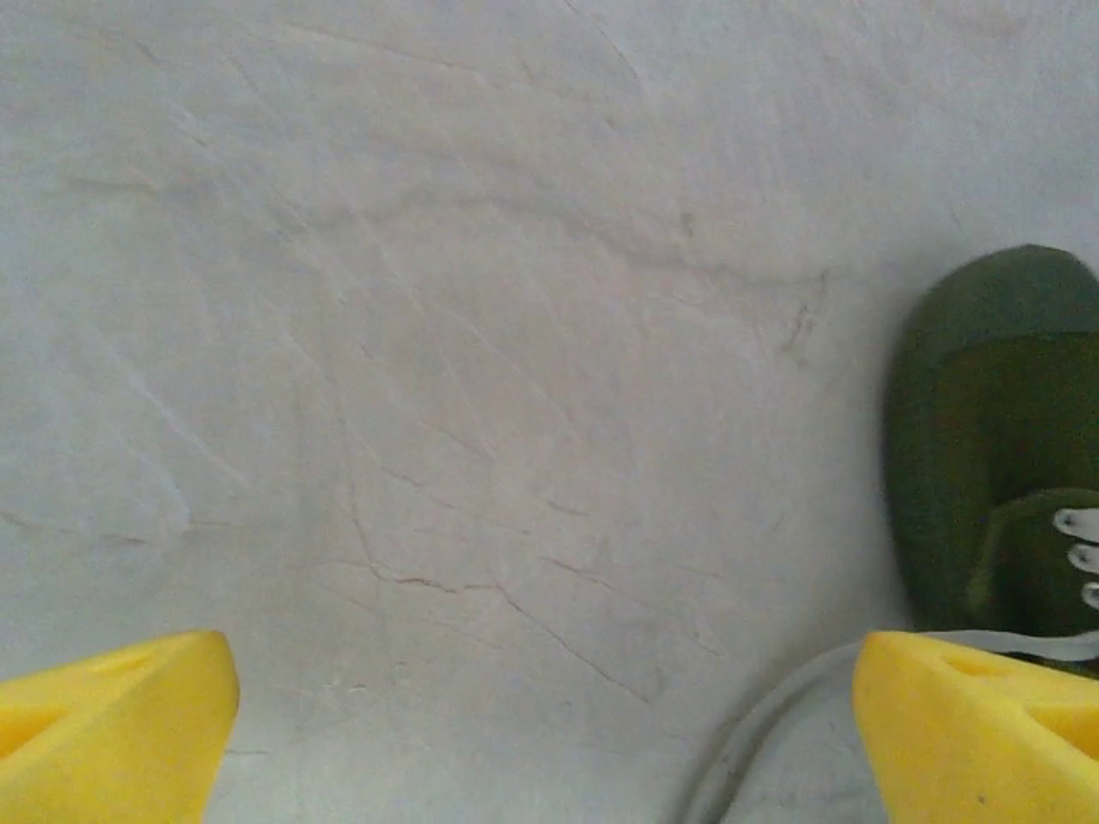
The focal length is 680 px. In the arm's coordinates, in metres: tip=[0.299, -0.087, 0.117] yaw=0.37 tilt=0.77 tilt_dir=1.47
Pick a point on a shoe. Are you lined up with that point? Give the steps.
Shoe: at (993, 376)
Where the gripper would land, going straight down: (394, 618)
Offset right in the picture ≈ 0.195 m
Offset up in the picture ≈ 0.077 m
Picture right, in the arm's axes = (cos(yaw), sin(yaw)) = (cos(0.37), sin(0.37)) = (0.932, 0.362)
Picture up, in the arm's axes = (-sin(yaw), cos(yaw)) = (-0.362, 0.932)
Move = offset right × picture right + offset up × picture up = 0.195 × (0.932, 0.362) + 0.077 × (-0.362, 0.932) = (0.154, 0.142) m
Goal = tip + move = (0.299, -0.087) + (0.154, 0.142) = (0.453, 0.055) m
Distance to move = √(0.154² + 0.142²) = 0.209 m
Lined up (within 0.02 m)? 0.209 ≥ 0.02, so no
